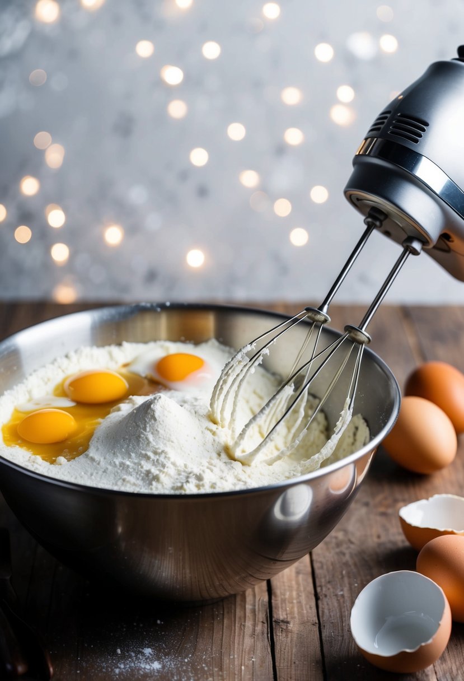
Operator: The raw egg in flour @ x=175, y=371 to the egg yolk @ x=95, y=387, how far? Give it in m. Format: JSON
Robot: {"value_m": 0.053}
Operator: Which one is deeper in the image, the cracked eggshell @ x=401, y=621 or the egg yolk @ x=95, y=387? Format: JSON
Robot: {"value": "egg yolk"}
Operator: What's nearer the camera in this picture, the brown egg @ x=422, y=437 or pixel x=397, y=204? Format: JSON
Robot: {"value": "pixel x=397, y=204"}
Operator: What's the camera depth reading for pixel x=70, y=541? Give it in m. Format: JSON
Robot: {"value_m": 0.543}
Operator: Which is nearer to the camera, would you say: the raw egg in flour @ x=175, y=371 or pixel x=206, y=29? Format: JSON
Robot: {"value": "raw egg in flour @ x=175, y=371"}
